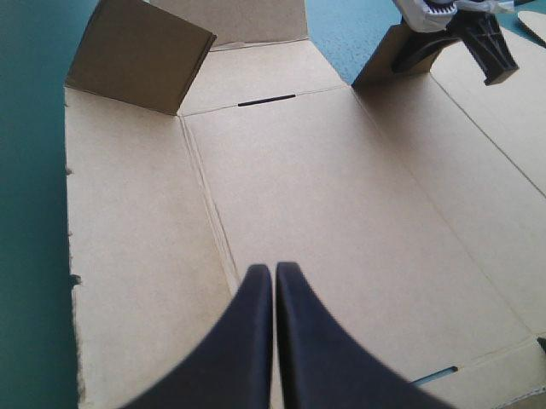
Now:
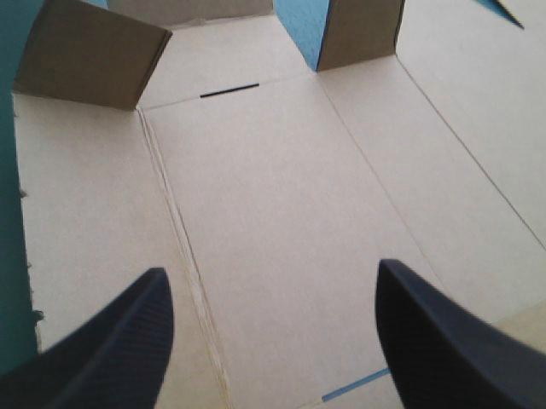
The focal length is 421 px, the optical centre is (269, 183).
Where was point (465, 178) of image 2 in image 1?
[510, 185]
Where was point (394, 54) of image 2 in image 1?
[428, 72]
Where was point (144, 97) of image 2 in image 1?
[185, 104]
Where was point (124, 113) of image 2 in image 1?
[166, 116]
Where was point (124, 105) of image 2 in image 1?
[166, 108]
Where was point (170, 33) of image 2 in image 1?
[214, 37]
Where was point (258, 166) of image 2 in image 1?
[295, 167]
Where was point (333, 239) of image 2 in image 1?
[374, 238]
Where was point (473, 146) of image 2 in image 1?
[515, 156]
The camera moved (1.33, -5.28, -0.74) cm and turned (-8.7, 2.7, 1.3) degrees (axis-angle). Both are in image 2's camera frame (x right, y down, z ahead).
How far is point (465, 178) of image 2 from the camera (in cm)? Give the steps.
In image 1: (510, 185)
Lens distortion: small
With the camera's turn undone = (510, 185) rotated by (8.7, -2.7, -1.3) degrees = (486, 116)
Parallax in y = 116 - 178 = -62 px
Pixels from centre = 116 - 183 = -67 px
Depth = (focal length * move down - pixels from centre * move ahead) / parallax = (421 * (-5.28) - (-67) * (-0.74)) / (-62) = (-2222.88 - 49.58) / (-62) = -2272.46 / (-62) = 36.7 cm
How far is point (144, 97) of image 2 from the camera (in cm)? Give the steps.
In image 1: (185, 104)
Lens distortion: small
With the camera's turn undone = (185, 104) rotated by (8.7, -2.7, -1.3) degrees = (158, 36)
Parallax in y = 36 - 97 = -61 px
Pixels from centre = 36 - 183 = -147 px
Depth = (focal length * move down - pixels from centre * move ahead) / parallax = (421 * (-5.28) - (-147) * (-0.74)) / (-61) = (-2222.88 - 108.78) / (-61) = -2331.66 / (-61) = 38.2 cm
